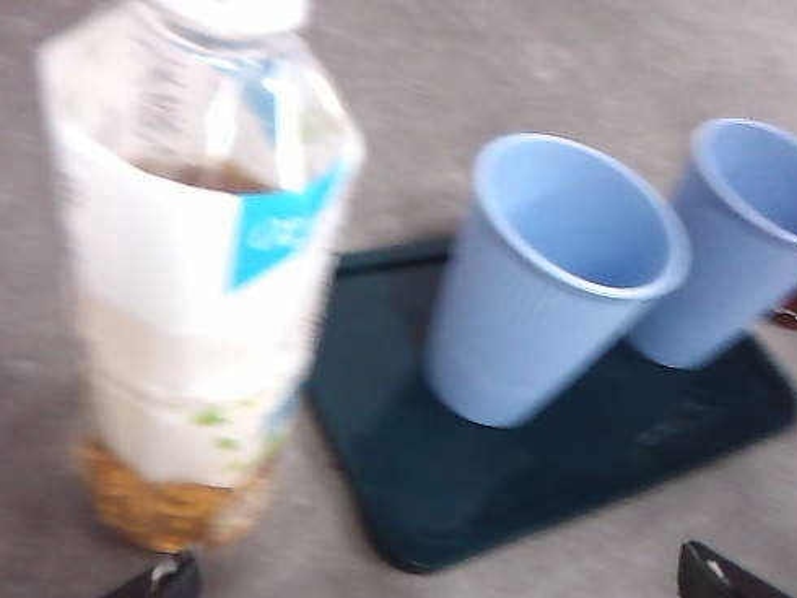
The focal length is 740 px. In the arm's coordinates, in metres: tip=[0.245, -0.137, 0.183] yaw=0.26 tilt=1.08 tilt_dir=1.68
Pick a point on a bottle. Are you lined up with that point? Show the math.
Bottle: pixel (207, 145)
Going straight down, the gripper lands: below the image
Error right in the image ≈ -0.053 m
Error up in the image ≈ 0.069 m
Image right, in the arm's axes = (cos(yaw), sin(yaw)) = (cos(0.26), sin(0.26)) = (0.966, 0.257)
Image up, in the arm's axes = (-sin(yaw), cos(yaw)) = (-0.257, 0.966)
Move = error right * image right + error up * image up = -0.053 * (0.966, 0.257) + 0.069 * (-0.257, 0.966) = (-0.069, 0.053) m
Target = tip + move = (0.245, -0.137) + (-0.069, 0.053) = (0.176, -0.084) m
Length of the move = sqrt((-0.069)^2 + 0.053^2) = 0.087 m
Lined up (within 0.02 m)? 0.087 >= 0.02, so no
